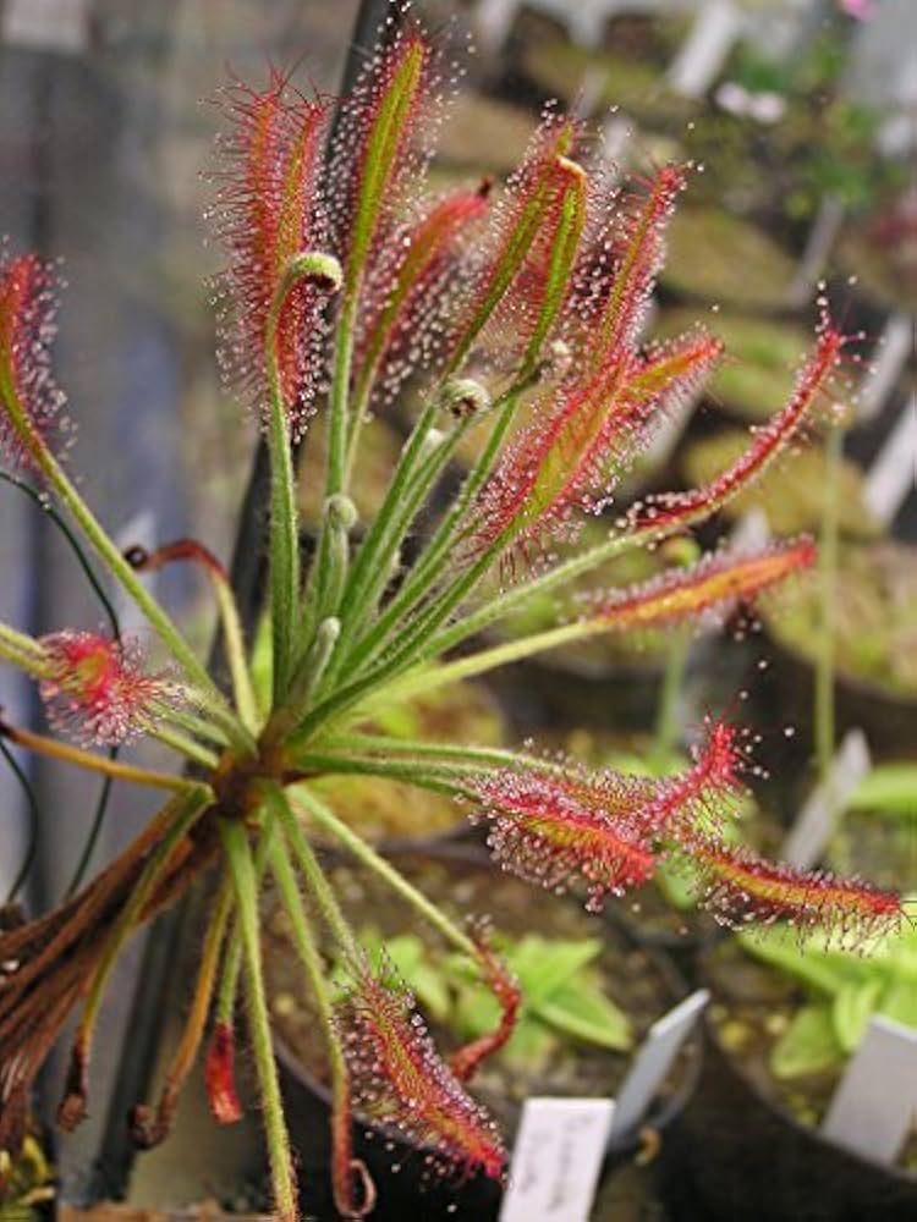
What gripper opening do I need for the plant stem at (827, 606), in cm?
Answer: 0.3 cm wide.
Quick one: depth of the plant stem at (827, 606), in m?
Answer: Roughly 0.721 m.
